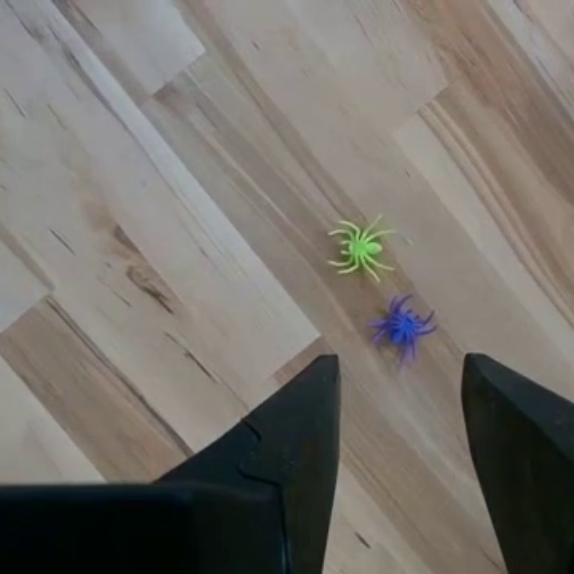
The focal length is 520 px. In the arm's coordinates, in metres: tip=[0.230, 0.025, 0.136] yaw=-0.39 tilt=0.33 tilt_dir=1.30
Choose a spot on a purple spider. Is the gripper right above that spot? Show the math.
Purple spider: at (402, 326)
Going straight down, the gripper lands at: (392, 314)
Error right in the image ≈ 0.005 m
Error up in the image ≈ -0.006 m
Image right, in the arm's axes = (cos(yaw), sin(yaw)) = (cos(-0.39), sin(-0.39)) = (0.925, -0.380)
Image up, in the arm's axes = (-sin(yaw), cos(yaw)) = (0.380, 0.925)
Move = error right × image right + error up × image up = 0.005 × (0.925, -0.380) + (-0.006) × (0.380, 0.925) = (0.002, -0.007) m
New position = tip + move = (0.230, 0.025) + (0.002, -0.007) = (0.232, 0.018) m
Length of the move = √(0.002² + (-0.007)²) = 0.007 m
Lined up (within 0.02 m)? 0.007 < 0.02, so yes
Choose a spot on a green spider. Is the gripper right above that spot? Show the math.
Green spider: at (362, 246)
Going straight down, the gripper lands at: (392, 314)
Error right in the image ≈ -0.015 m
Error up in the image ≈ 0.034 m
Image right, in the arm's axes = (cos(yaw), sin(yaw)) = (cos(-0.39), sin(-0.39)) = (0.925, -0.380)
Image up, in the arm's axes = (-sin(yaw), cos(yaw)) = (0.380, 0.925)
Move = error right × image right + error up × image up = -0.015 × (0.925, -0.380) + 0.034 × (0.380, 0.925) = (-0.001, 0.037) m
New position = tip + move = (0.230, 0.025) + (-0.001, 0.037) = (0.229, 0.062) m
Length of the move = √((-0.001)² + 0.037²) = 0.037 m
Lined up (within 0.02 m)? 0.037 ≥ 0.02, so no
